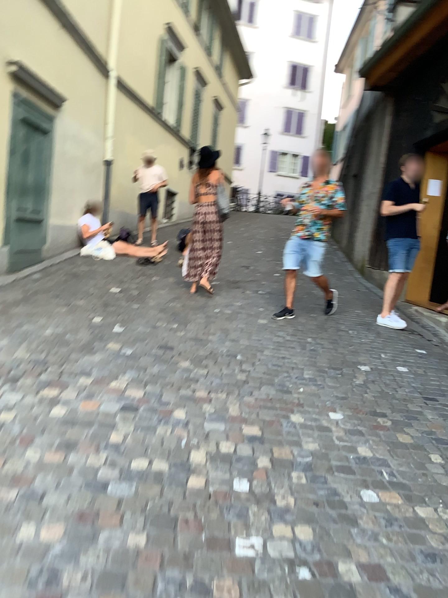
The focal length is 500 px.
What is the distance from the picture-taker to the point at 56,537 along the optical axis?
1.82m

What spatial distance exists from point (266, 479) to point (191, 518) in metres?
0.47

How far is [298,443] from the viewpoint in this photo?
8.85 ft

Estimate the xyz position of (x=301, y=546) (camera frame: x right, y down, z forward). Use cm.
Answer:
(30, 98, 192)

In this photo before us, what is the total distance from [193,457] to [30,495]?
0.76m

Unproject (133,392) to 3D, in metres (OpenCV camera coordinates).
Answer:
(-0.56, 0.62, 3.08)

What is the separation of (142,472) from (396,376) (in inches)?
95.7

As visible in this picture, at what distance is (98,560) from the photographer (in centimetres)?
173

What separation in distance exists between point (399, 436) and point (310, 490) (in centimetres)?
90

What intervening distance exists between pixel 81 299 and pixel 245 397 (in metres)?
2.26

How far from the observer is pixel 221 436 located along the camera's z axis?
2.65 m

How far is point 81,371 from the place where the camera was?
333 cm

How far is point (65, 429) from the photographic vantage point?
255 cm

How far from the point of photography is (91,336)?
3.98m

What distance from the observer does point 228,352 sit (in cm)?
405

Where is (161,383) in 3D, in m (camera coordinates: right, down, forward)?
(-0.41, 0.60, 3.29)

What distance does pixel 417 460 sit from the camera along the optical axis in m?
2.66

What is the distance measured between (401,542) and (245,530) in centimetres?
64
